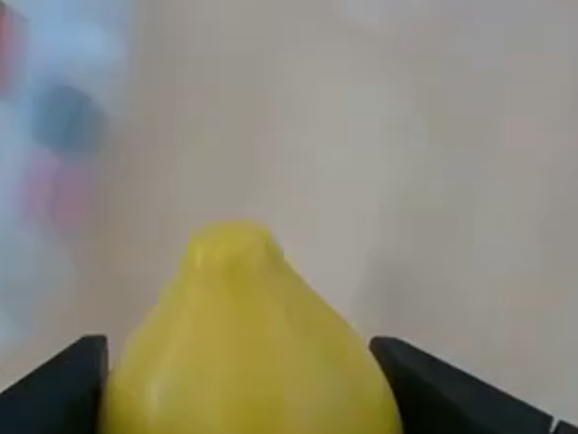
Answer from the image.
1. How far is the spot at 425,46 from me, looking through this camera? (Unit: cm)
23.4 centimeters
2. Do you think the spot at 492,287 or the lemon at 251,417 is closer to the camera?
the lemon at 251,417
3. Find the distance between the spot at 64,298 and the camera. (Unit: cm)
21.9 centimeters
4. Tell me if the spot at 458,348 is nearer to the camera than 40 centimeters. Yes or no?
yes
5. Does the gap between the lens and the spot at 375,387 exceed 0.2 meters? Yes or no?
no
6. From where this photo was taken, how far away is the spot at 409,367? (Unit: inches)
3.7 inches
